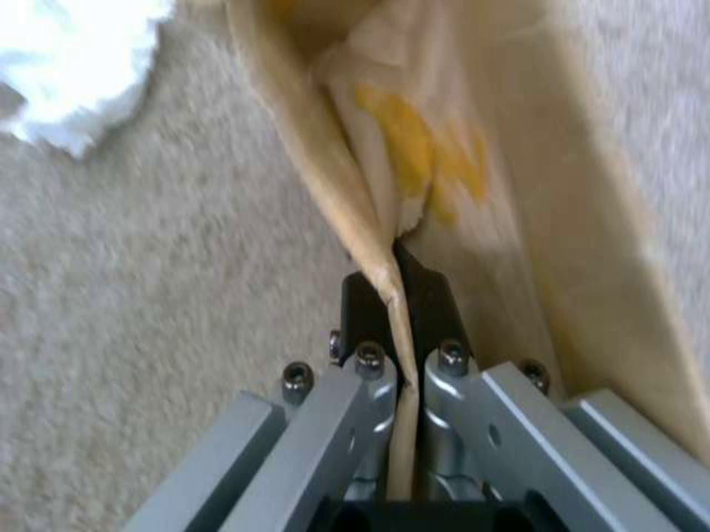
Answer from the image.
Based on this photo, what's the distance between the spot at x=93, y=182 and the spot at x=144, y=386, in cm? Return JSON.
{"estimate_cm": 8.0}

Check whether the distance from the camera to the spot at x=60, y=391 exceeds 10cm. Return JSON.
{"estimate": true}

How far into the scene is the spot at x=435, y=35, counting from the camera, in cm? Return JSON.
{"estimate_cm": 15.5}

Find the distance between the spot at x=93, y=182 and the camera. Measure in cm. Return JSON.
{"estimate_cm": 17.4}

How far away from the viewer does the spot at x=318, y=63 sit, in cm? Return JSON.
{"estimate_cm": 16.1}

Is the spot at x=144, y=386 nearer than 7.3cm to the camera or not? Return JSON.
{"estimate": false}

